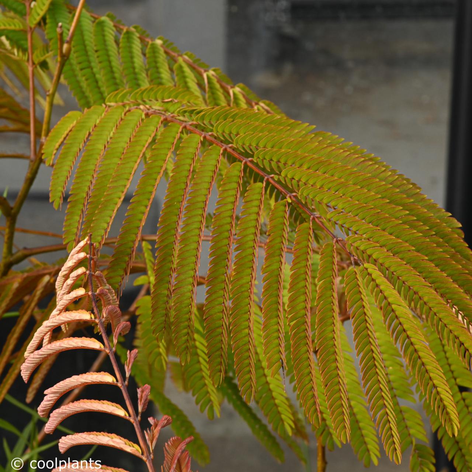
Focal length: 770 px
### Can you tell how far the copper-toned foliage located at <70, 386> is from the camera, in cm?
31.5 centimeters

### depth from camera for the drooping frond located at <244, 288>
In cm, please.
38.3 centimeters

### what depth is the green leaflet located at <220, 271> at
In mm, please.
390 millimeters

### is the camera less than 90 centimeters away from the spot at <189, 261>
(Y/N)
Y

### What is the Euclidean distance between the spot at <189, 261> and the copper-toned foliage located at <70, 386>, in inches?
4.1 inches

